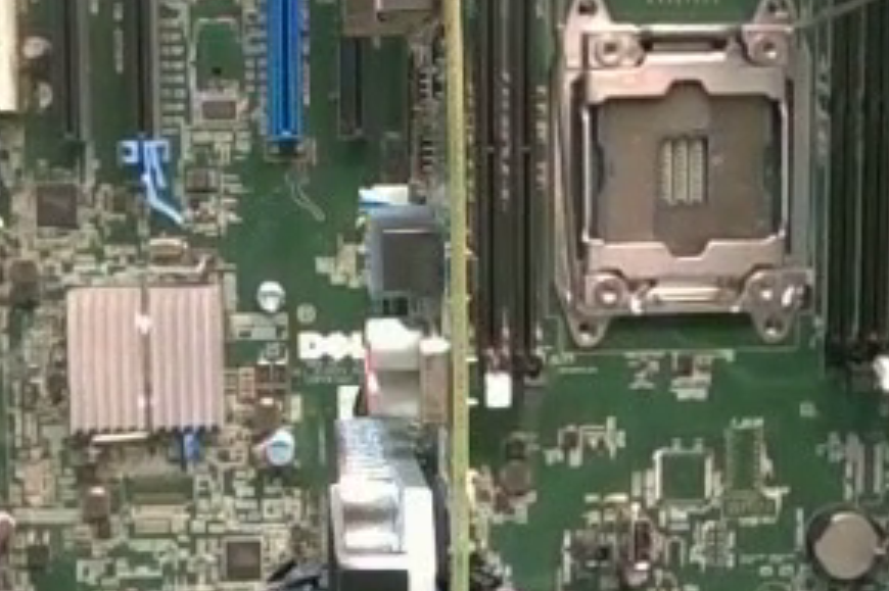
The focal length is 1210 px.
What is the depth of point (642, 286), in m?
0.353
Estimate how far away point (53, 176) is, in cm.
35.0
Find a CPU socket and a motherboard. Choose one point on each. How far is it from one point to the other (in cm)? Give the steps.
CPU socket: pixel (679, 117), depth ≈ 35.1 cm
Motherboard: pixel (182, 176), depth ≈ 35.1 cm
Offset across the image ≈ 14.5 cm
Depth offset = 35.1 − 35.1 = 0.0 cm
Straight-line distance = √(offset across the image² + depth offset²) = √(14.5² + 0.0²) = 14.5 cm
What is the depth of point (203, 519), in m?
0.359
